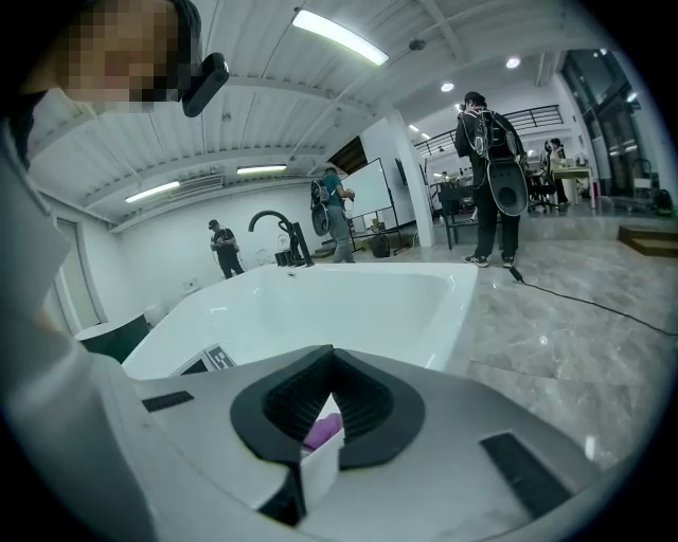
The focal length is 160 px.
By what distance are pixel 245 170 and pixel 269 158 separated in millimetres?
643

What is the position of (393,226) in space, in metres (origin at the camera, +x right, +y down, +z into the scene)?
(1.201, -0.861, 3.123)

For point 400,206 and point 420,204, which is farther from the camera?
point 400,206

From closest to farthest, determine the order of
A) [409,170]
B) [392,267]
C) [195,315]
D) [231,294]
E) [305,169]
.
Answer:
1. [392,267]
2. [195,315]
3. [231,294]
4. [409,170]
5. [305,169]

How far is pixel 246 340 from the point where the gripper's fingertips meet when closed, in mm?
1058

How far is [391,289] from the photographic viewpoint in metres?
0.329

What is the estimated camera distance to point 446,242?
222.5cm

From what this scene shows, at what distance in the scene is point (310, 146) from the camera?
3106 millimetres

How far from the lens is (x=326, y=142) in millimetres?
3068

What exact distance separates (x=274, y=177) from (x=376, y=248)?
3471 mm

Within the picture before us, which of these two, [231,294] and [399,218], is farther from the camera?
[399,218]

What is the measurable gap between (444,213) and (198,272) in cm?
482.0

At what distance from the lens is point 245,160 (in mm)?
2576

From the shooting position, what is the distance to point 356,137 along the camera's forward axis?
2926mm

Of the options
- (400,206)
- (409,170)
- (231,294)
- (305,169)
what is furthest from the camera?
(305,169)

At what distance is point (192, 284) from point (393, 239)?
14.419 ft

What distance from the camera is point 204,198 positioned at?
2.855m

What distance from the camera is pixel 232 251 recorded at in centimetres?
269.9

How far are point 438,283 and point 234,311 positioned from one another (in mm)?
1179

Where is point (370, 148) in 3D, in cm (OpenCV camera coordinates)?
(69.7, -236.6, 270.7)

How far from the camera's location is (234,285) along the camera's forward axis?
3.512ft

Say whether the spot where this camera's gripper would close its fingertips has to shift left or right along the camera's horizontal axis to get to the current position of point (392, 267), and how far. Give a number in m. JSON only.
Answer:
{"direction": "right", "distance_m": 0.133}

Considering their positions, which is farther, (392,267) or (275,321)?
(275,321)

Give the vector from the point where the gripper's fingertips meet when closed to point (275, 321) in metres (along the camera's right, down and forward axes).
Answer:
(-0.392, 0.308, 0.906)

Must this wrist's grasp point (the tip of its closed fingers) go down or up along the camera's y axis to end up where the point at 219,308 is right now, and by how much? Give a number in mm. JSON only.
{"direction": "down", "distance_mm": 230}

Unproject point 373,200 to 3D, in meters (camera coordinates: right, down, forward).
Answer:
(0.662, -1.165, 2.607)

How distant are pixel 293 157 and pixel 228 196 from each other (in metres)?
1.894
